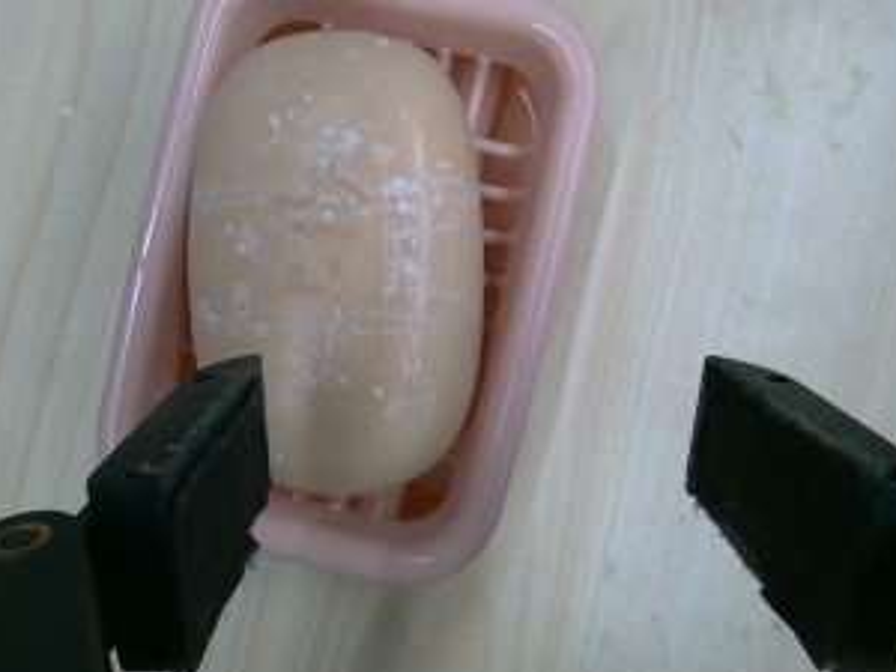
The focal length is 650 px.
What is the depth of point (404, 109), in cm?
11.6
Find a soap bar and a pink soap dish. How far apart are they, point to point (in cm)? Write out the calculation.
Soap bar: at (333, 246), depth: about 11.5 cm
Pink soap dish: at (398, 536), depth: about 13.2 cm
Offset across the image: about 5.7 cm
Depth offset = 13.2 - 11.5 = 1.7 cm
Distance = sqrt(offset across the image^2 + depth offset^2) = sqrt(5.7^2 + 1.7^2) = 5.9 cm
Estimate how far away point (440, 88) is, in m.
0.121
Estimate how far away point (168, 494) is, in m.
0.066
